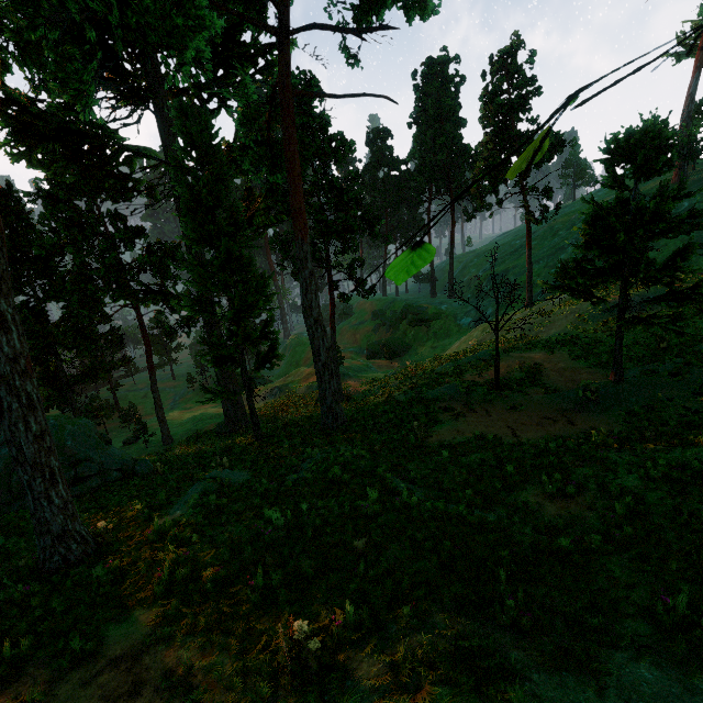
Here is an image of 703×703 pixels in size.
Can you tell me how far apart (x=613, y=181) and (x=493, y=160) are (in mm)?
25073

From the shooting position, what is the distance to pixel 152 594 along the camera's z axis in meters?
6.53

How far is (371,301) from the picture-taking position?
69.1 m

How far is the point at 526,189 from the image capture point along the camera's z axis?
1335 inches

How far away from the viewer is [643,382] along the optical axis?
43.0 feet

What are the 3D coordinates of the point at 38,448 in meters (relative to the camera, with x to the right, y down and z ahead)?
(-6.85, 2.13, 7.70)

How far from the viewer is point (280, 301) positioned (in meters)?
79.8

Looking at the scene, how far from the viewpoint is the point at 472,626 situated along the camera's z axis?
450 centimetres

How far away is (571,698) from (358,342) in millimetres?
60320

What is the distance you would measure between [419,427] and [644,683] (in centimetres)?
1108

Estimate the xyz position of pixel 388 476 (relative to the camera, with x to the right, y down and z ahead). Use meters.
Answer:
(0.96, 3.24, 9.12)

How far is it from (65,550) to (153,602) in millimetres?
3495

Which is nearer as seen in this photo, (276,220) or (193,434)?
(276,220)

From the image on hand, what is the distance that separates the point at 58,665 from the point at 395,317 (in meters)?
57.6

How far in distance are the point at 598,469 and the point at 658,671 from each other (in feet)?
19.1

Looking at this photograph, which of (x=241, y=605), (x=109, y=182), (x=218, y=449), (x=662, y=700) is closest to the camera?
(x=662, y=700)

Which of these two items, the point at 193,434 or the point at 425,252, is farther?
the point at 193,434

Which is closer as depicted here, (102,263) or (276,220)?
(276,220)

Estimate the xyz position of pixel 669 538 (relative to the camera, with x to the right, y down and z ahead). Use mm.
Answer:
(5789, 3409, 6398)

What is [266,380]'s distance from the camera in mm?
49125

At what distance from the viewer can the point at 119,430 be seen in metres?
52.2

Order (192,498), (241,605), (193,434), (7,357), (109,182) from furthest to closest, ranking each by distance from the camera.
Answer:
(193,434) → (109,182) → (192,498) → (7,357) → (241,605)

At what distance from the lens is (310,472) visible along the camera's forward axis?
10.3 metres
